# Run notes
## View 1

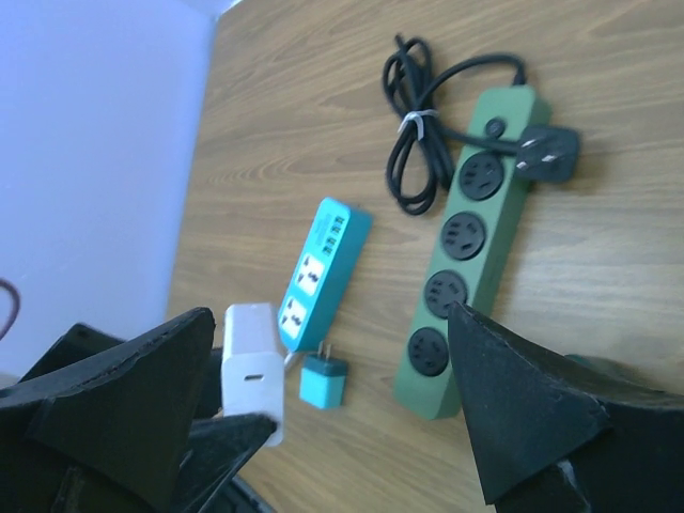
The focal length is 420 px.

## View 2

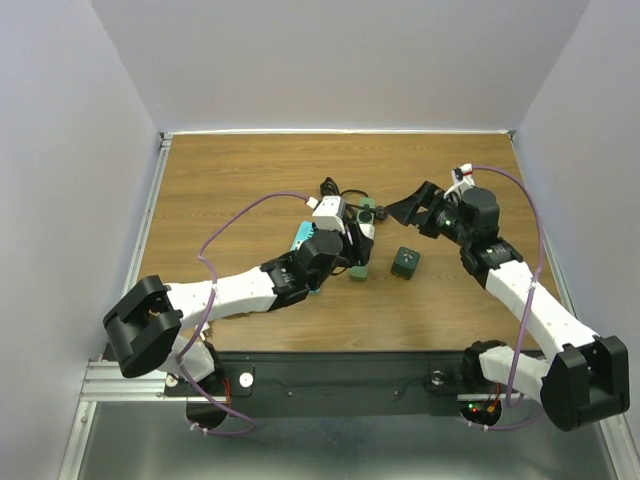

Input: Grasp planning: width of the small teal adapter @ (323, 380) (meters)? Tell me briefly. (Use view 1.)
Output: roughly 0.042 metres
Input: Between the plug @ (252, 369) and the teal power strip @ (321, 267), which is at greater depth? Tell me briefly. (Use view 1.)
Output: It would be the teal power strip.
